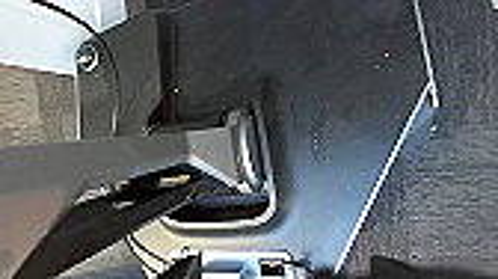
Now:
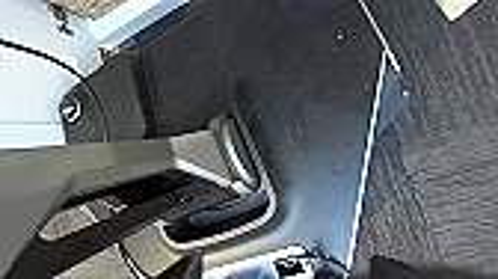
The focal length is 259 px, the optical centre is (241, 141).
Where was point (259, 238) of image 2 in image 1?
[250, 235]
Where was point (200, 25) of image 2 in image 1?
[238, 0]
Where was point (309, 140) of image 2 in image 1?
[324, 156]
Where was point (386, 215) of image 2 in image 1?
[376, 232]
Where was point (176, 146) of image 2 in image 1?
[192, 142]
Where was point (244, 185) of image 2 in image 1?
[249, 186]
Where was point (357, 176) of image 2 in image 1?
[362, 203]
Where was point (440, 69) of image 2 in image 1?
[475, 104]
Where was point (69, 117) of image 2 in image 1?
[85, 66]
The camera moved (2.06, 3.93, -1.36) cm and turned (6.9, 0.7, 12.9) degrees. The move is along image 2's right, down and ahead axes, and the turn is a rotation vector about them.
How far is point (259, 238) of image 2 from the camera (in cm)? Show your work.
In image 1: (250, 235)
Lens distortion: small
Without the rotation = (250, 235) rotated by (-6.9, -0.7, -12.9) degrees = (273, 267)
Parallax in y = 267 - 238 = 29 px
Pixels from centre = 267 - 141 = 126 px
Depth = (focal length * move down - pixels from centre * move ahead) / parallax = (259 * 3.93 - 126 * (-1.36)) / 29 = (1017.87 - (-171.36)) / 29 = 1189.23 / 29 = 41.0 cm
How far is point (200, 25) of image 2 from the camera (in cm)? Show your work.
In image 1: (238, 0)
Lens distortion: small
Without the rotation = (238, 0) rotated by (-6.9, -0.7, -12.9) degrees = (209, 42)
Parallax in y = 42 - 25 = 17 px
Pixels from centre = 42 - 141 = -99 px
Depth = (focal length * move down - pixels from centre * move ahead) / parallax = (259 * 3.93 - (-99) * (-1.36)) / 17 = (1017.87 - 134.64) / 17 = 883.23 / 17 = 52.0 cm
